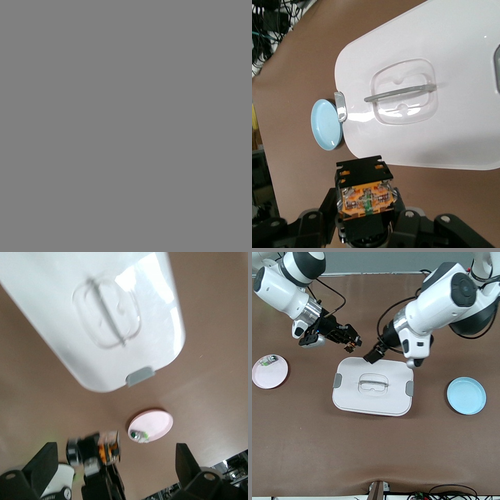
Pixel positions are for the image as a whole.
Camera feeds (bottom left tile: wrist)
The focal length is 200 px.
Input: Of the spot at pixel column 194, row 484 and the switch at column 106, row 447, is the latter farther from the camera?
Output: Yes.
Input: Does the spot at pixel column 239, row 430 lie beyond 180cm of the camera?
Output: No.
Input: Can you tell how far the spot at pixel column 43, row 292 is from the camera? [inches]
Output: Around 12in.
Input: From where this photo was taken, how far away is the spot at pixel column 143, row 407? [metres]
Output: Around 0.72m.
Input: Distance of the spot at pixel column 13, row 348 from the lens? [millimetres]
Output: Around 497mm.
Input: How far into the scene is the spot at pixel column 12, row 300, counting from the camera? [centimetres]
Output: Around 44cm.
